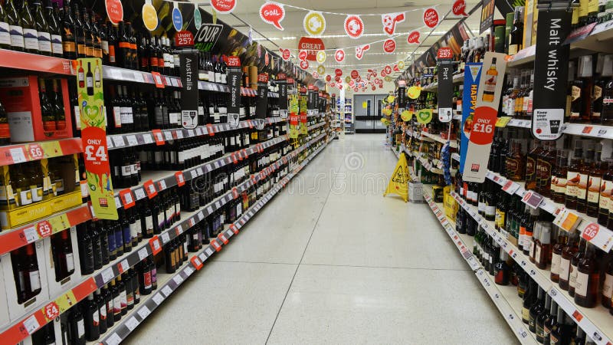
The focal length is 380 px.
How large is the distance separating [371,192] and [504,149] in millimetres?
4467

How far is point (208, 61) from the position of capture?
425 cm

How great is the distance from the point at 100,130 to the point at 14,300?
91 cm

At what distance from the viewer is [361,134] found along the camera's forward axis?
84.9 ft

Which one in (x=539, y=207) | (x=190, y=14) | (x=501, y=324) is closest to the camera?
(x=539, y=207)

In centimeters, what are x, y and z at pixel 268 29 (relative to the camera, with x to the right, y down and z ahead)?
(-120, -452, 1215)

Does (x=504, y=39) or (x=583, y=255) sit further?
(x=504, y=39)

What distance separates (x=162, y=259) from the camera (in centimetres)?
357

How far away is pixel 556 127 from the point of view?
1.92 metres

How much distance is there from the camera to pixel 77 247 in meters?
2.23

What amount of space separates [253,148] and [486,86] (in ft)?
11.3

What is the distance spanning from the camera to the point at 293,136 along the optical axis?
23.8 ft

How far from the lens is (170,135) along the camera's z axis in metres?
3.04

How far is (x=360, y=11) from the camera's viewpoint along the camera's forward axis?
9.91 meters

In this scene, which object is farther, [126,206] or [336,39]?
[336,39]

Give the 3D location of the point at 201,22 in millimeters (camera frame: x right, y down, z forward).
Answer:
(-1151, -1649, 4230)

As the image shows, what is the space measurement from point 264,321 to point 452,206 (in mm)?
2821

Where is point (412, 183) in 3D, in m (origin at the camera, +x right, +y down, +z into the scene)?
(1.86, 0.19, 6.72)

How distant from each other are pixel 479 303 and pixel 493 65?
1.88 m

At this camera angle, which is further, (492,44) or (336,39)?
(336,39)

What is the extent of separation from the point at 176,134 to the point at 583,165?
2761 mm

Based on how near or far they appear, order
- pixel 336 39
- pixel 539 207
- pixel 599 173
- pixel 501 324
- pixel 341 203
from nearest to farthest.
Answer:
pixel 599 173
pixel 539 207
pixel 501 324
pixel 341 203
pixel 336 39

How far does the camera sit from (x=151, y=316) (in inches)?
118
